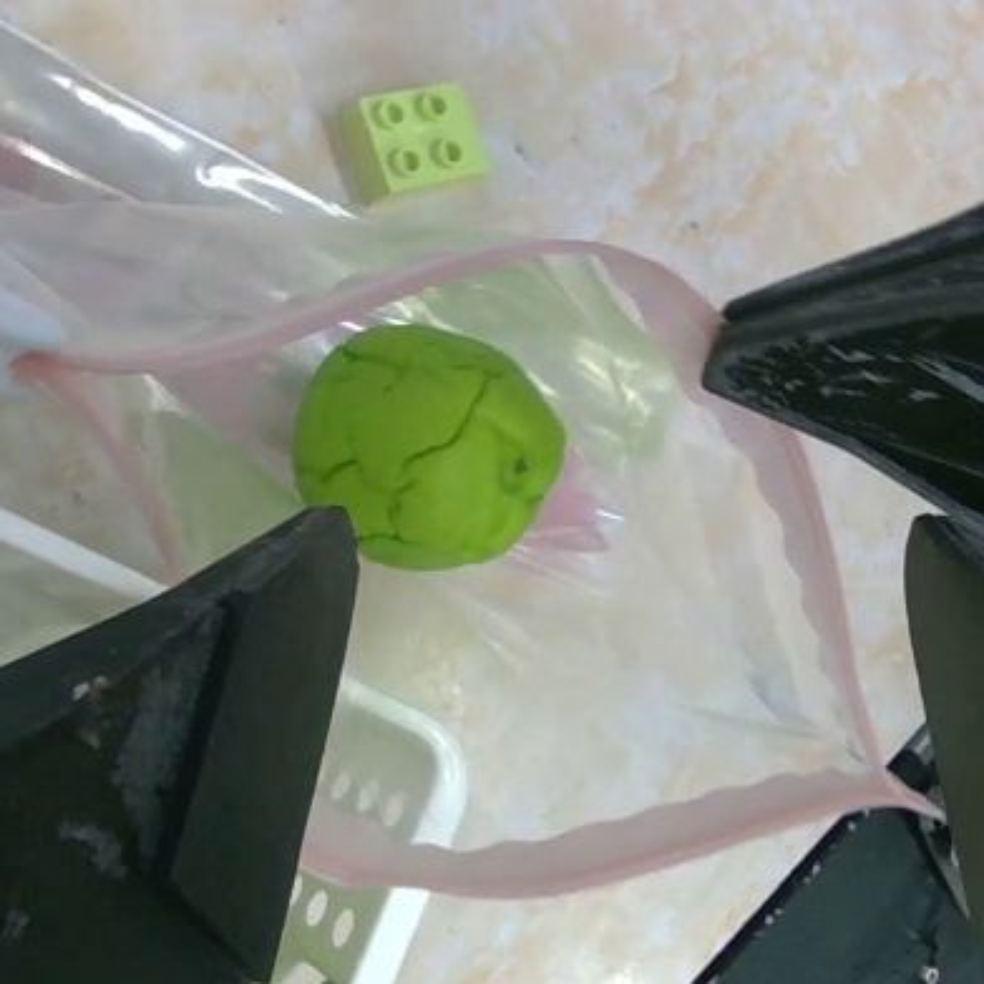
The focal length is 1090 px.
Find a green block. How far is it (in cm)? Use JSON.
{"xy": [413, 144], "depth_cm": 35.7}
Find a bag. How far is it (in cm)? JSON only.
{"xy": [96, 262], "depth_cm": 31.3}
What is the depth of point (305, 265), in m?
0.350
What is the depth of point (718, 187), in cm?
45.8
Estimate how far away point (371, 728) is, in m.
0.270
